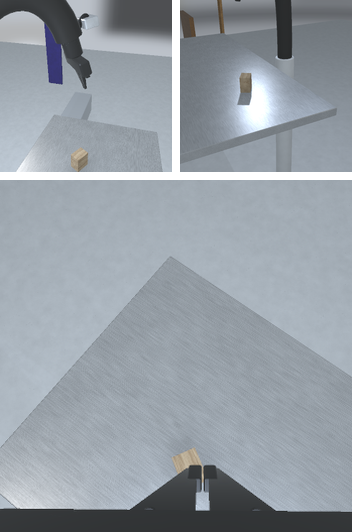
Q: Please compare the block seen at (186, 460) and the surface at (121, 362) and say which is nearer to the camera.
A: The block seen at (186, 460).
Q: Range to the surface at (156, 462)?
A: Approx. 17.9 in.
Q: Find the real distance, not the image one, between the block seen at (186, 460) and the surface at (148, 410).
A: Approx. 4.7 in.
Q: which one is more distant the surface at (128, 327) or the surface at (40, 270)
A: The surface at (40, 270).
Q: Is it the case that the surface at (148, 410) is closer to the camera than the surface at (216, 268)?
A: Yes.
Q: How much distance separates the camera from the surface at (286, 270)?
A: Approx. 63.5 in.
